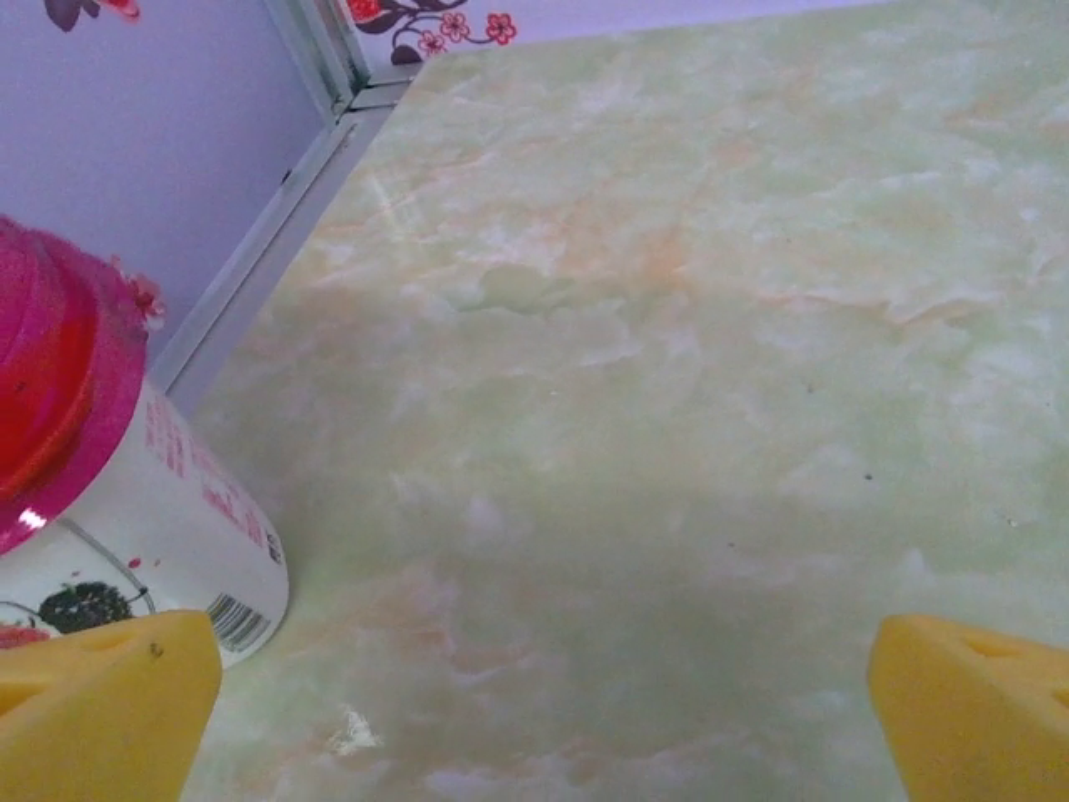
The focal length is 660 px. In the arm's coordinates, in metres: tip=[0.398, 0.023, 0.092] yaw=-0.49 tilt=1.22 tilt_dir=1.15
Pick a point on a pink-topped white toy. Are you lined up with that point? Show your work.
Pink-topped white toy: pixel (67, 435)
Spot straight below the gripper: (608, 739)
Gap right in the image ≈ -0.079 m
Gap up in the image ≈ 0.027 m
Image right, in the arm's axes = (cos(yaw), sin(yaw)) = (cos(-0.49), sin(-0.49)) = (0.882, -0.471)
Image up, in the arm's axes = (-sin(yaw), cos(yaw)) = (0.471, 0.882)
Move = gap right × image right + gap up × image up = -0.079 × (0.882, -0.471) + 0.027 × (0.471, 0.882) = (-0.057, 0.061) m
Target = tip + move = (0.398, 0.023) + (-0.057, 0.061) = (0.341, 0.084) m
Length of the move = √((-0.057)² + 0.061²) = 0.083 m
Lined up (within 0.02 m)? 0.083 ≥ 0.02, so no
